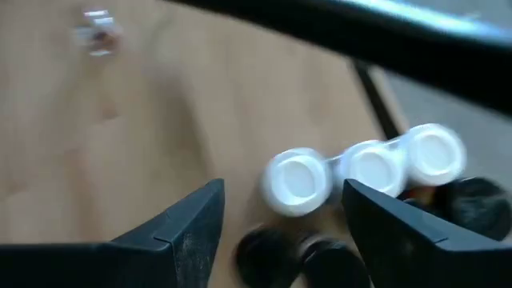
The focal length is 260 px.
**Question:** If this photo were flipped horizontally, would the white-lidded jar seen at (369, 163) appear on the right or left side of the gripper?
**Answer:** left

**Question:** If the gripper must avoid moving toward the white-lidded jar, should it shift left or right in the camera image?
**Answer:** left

